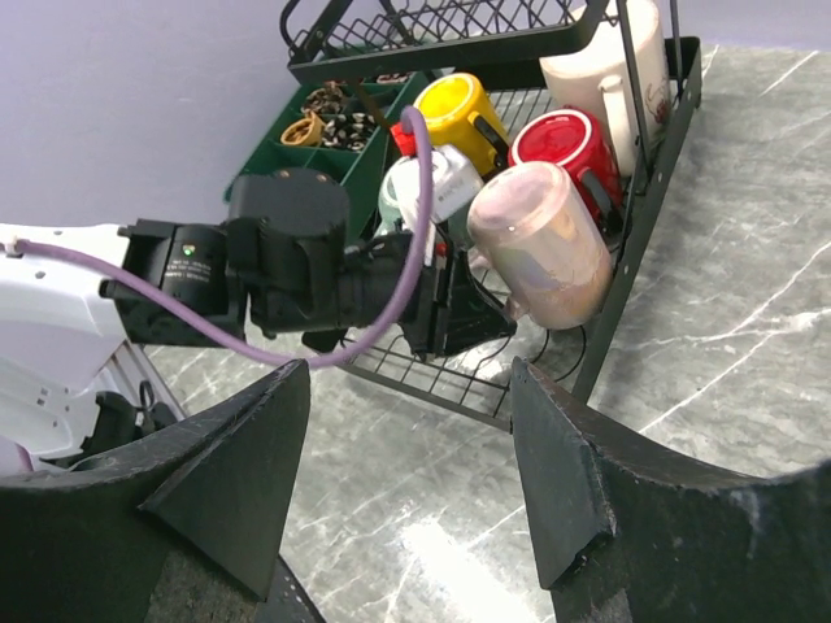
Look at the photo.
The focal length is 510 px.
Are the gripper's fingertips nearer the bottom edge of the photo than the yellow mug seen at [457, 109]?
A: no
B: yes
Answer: B: yes
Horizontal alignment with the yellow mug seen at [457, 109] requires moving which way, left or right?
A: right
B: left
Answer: A: right
